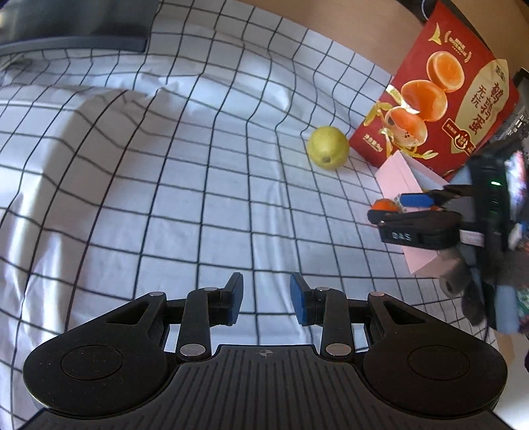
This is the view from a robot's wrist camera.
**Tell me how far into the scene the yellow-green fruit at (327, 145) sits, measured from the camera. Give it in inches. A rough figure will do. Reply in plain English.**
The yellow-green fruit at (327, 145) is at a depth of 12 in.

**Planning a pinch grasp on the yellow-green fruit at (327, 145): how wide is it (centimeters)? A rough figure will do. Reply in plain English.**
Width-wise, the yellow-green fruit at (327, 145) comes in at 6 cm.

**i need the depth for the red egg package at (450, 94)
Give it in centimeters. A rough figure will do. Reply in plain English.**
In camera coordinates, the red egg package at (450, 94) has a depth of 29 cm.

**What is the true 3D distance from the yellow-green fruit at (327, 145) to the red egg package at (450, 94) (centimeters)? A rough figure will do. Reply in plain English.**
The yellow-green fruit at (327, 145) and the red egg package at (450, 94) are 26 cm apart.

